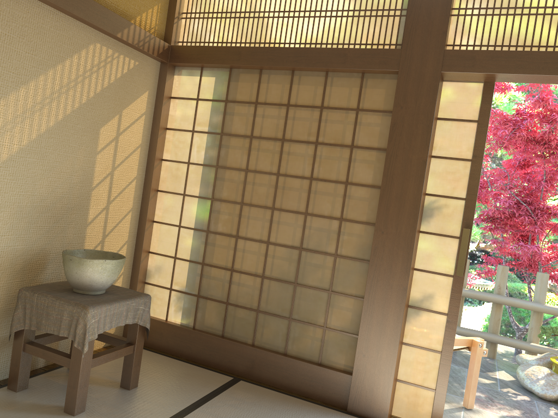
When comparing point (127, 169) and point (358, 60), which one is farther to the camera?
point (127, 169)

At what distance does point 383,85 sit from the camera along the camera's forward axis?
3.20 meters

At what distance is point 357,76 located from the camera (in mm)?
3269

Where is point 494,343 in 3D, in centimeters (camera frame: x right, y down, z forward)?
(237, 148, 532)

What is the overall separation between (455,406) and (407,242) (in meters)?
1.64

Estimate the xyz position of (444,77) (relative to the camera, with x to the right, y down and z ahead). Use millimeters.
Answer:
(1054, -839, 3069)

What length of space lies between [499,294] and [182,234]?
3.61 metres

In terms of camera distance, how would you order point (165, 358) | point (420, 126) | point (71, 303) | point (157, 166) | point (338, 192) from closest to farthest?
point (71, 303) → point (420, 126) → point (338, 192) → point (165, 358) → point (157, 166)

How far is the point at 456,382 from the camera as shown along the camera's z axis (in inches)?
171

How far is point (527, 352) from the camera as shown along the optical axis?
5211 mm

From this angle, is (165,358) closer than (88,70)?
No

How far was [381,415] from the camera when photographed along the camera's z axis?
9.99ft

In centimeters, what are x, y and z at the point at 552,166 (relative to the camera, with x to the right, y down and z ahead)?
(314, -48, 553)

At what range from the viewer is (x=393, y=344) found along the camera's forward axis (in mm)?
3029

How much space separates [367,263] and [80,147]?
204cm

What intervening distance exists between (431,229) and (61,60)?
8.37ft

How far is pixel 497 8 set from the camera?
294 centimetres

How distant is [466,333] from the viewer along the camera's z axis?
534 centimetres

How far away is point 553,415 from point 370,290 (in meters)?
2.15

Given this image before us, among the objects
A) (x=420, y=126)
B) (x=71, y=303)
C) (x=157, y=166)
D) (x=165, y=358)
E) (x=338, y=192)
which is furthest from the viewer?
(x=157, y=166)

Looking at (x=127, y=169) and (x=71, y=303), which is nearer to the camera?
(x=71, y=303)

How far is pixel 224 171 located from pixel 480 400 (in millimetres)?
2817

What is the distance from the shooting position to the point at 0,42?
2577 millimetres
